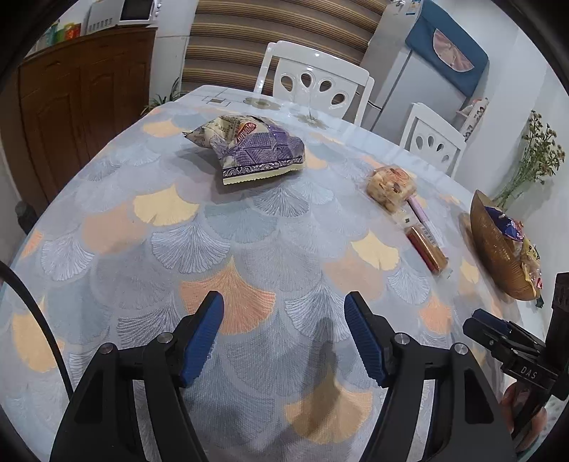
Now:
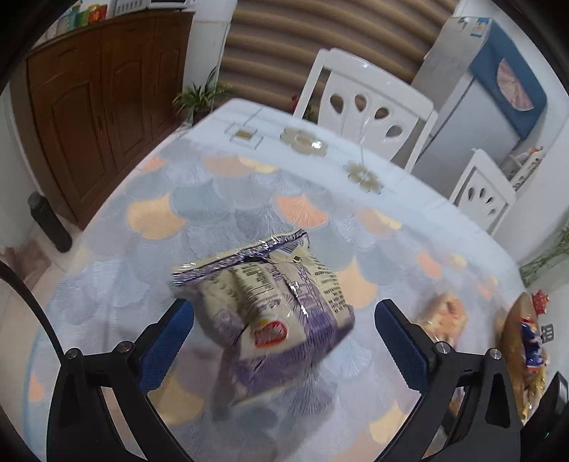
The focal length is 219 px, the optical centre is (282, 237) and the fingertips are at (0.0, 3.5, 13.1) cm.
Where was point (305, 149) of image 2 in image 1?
[263, 107]
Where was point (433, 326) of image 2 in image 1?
[379, 176]
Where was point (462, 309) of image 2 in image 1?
[409, 176]
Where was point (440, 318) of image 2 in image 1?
[385, 174]
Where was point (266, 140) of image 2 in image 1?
[233, 103]
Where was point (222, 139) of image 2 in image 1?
[200, 102]
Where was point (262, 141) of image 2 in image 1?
[230, 103]
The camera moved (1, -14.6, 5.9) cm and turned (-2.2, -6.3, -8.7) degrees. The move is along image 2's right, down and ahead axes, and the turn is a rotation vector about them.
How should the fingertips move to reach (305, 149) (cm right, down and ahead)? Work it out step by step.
In image 1: (263, 107)
Lens distortion: too large to triangulate
Depth by eye: about 32.3 cm
Right of the camera: about 3.6 cm
Down from the camera: about -13.8 cm
Offset = (right, down, depth) - fingertips = (3.6, -13.8, 32.3) - (0.0, 3.5, 13.1) = (3.6, -17.3, 19.2) cm
Between the fingers? no
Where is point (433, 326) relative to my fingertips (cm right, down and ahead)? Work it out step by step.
In image 1: (379, 176)
Lens distortion: too large to triangulate
Depth by eye: about 15.8 cm
Right of the camera: about 14.3 cm
Down from the camera: about 8.4 cm
Offset = (right, down, depth) - fingertips = (14.3, 8.4, 15.8) - (0.0, 3.5, 13.1) = (14.3, 4.9, 2.7) cm
Between the fingers? no
